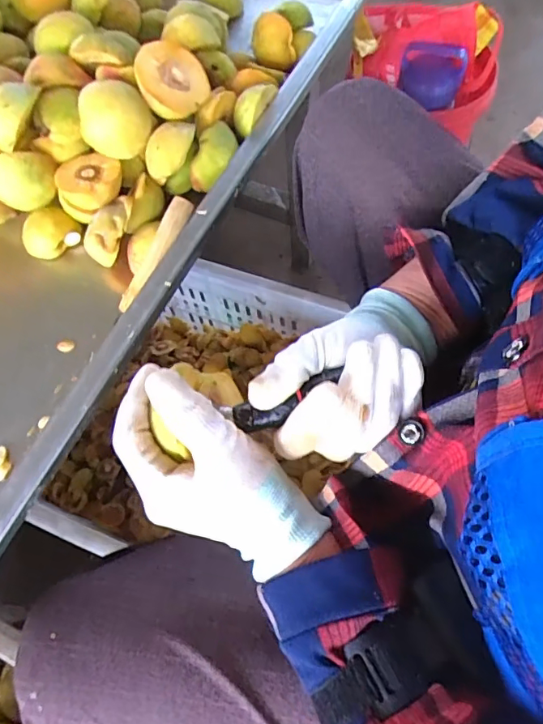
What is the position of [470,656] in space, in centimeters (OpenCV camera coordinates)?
(10.4, 15.3, 25.7)

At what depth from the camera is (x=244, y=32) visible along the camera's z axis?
662 millimetres

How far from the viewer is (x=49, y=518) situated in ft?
1.634

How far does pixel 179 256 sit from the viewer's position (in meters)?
0.431

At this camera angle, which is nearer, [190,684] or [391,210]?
[190,684]

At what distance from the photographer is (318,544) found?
27.8 centimetres

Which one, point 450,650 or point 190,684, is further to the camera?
point 190,684

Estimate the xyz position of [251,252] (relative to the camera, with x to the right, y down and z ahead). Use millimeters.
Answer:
(-38, -209, 938)

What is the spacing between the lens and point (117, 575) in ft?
1.222

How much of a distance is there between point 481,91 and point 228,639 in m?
0.850

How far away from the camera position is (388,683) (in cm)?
24.3

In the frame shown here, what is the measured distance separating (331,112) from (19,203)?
1.005ft

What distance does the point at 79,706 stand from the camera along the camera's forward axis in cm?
31.0

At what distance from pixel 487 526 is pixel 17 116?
459 millimetres

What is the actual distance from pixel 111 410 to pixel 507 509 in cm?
62.0

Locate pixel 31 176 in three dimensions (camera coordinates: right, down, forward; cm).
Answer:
(-22.3, -17.2, 45.7)

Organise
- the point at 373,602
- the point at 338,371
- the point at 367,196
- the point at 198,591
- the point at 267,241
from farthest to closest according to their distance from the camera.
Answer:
the point at 267,241
the point at 367,196
the point at 198,591
the point at 338,371
the point at 373,602

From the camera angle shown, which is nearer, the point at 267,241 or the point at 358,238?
the point at 358,238

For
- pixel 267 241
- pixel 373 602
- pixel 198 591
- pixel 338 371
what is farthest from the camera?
pixel 267 241

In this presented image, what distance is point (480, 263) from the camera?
0.328m

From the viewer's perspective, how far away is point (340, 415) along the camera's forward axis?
0.279 metres

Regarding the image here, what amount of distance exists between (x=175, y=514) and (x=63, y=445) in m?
0.132

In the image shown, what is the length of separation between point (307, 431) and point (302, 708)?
6.88 inches
